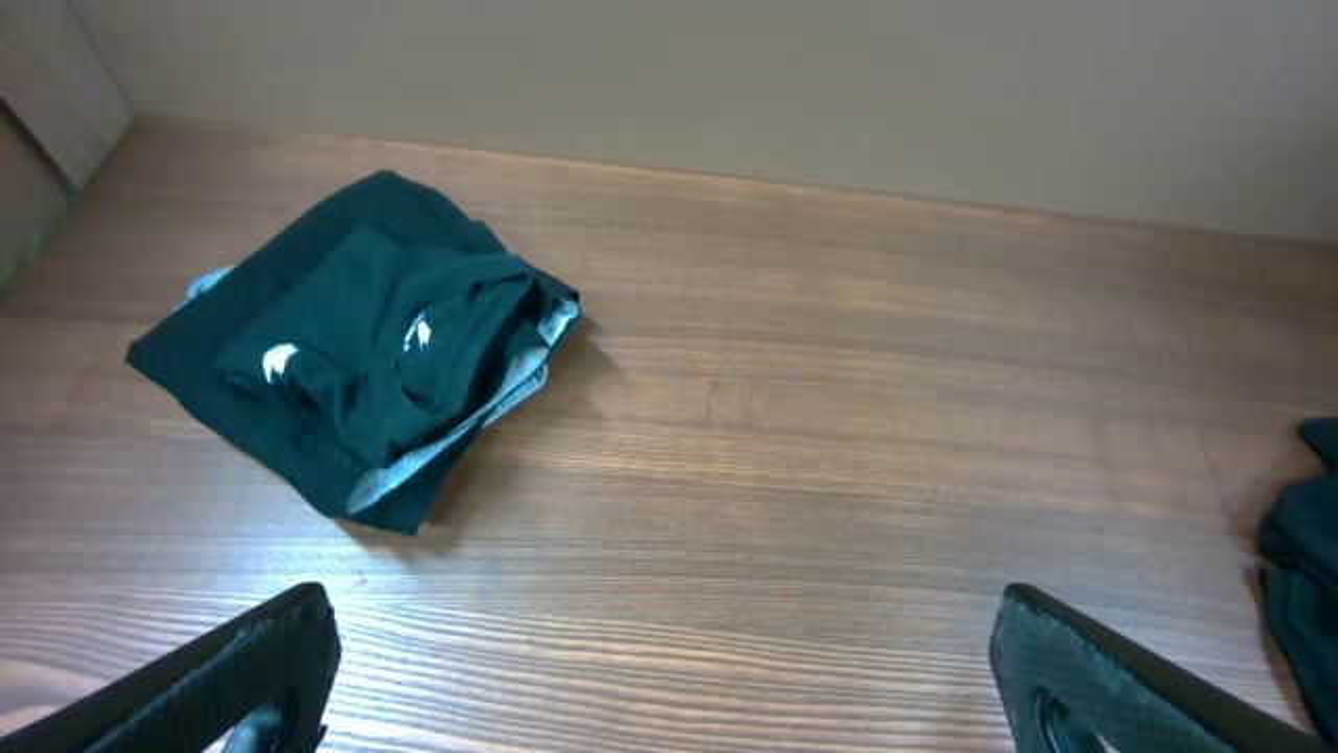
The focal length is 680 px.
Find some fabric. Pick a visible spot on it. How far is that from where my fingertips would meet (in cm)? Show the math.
Where the fingertips would meet: at (663, 619), depth: about 9.5 cm
Fabric: at (356, 348), depth: about 48.8 cm
Forward = object depth - fingertip depth = 48.8 - 9.5 = 39.3 cm
Right of the fingertips: about -22.5 cm
Down from the fingertips: about -5.6 cm
Total distance = sqrt(forward^2 + right^2 + down^2) = sqrt(39.3^2 + (-22.5)^2 + (-5.6)^2) = 45.6 cm
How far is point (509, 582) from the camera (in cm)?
50.5
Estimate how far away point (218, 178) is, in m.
0.694
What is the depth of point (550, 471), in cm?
55.6
